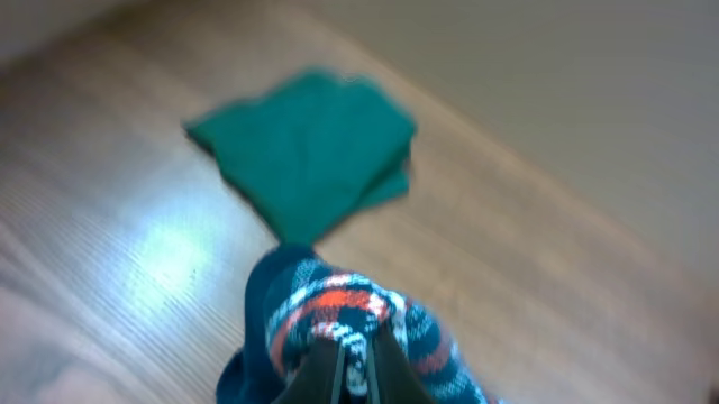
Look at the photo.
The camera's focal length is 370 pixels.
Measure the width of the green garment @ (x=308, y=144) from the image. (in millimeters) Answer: about 237mm
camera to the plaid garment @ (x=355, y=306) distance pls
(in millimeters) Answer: about 91mm
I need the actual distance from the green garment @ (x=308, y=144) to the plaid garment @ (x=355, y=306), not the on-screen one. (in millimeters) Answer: about 402mm
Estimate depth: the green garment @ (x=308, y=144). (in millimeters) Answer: about 474mm
